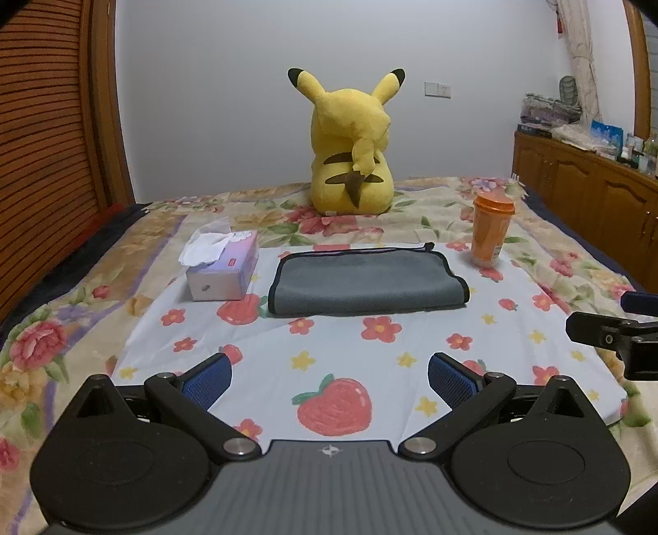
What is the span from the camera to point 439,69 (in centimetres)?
141.2

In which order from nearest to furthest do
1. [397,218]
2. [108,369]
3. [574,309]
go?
[108,369] → [574,309] → [397,218]

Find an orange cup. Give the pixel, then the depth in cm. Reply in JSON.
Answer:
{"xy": [492, 229], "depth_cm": 49.6}

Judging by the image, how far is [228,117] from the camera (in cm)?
151.1

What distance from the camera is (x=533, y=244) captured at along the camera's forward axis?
66.5cm

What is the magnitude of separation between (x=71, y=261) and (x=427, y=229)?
35.18 inches

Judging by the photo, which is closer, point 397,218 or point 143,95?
point 397,218

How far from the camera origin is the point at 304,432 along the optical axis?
10.79 inches

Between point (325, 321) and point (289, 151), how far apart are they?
151.2 centimetres

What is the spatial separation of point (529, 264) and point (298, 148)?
1457 mm

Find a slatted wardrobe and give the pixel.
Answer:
(45,144)

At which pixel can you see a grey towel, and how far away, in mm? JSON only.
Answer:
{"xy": [366, 282], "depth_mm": 483}

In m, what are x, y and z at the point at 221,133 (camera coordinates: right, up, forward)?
(-0.651, 0.892, 1.560)

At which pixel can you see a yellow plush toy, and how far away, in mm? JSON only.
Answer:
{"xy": [350, 148], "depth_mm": 743}

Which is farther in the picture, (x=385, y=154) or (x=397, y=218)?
(x=385, y=154)

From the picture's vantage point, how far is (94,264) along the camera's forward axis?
55.6 centimetres

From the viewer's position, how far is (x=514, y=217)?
82.7 cm

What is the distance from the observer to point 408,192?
973 millimetres

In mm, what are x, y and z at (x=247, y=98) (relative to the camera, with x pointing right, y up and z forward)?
(-484, 1061, 1465)

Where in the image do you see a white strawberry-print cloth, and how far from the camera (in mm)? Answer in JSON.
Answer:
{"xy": [341, 358], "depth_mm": 362}

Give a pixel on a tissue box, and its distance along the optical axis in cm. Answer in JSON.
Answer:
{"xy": [224, 266], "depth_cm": 44.9}

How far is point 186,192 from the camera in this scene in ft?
5.690

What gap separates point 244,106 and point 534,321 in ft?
5.713
